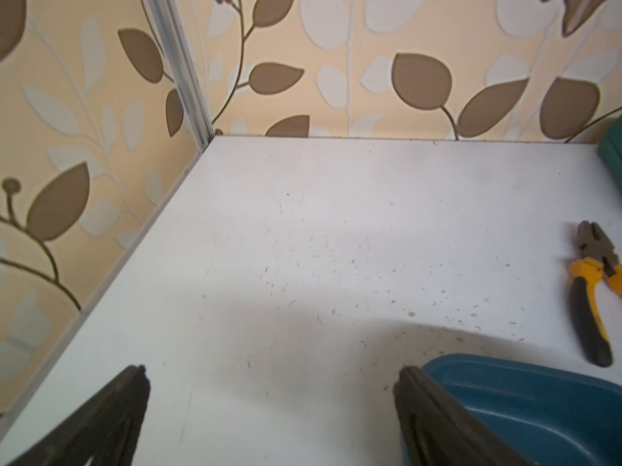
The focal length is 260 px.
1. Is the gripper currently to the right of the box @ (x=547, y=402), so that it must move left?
No
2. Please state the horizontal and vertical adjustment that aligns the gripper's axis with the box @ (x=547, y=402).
8.1 in right / 4.2 in down
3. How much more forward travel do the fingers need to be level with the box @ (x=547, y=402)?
2.2 in
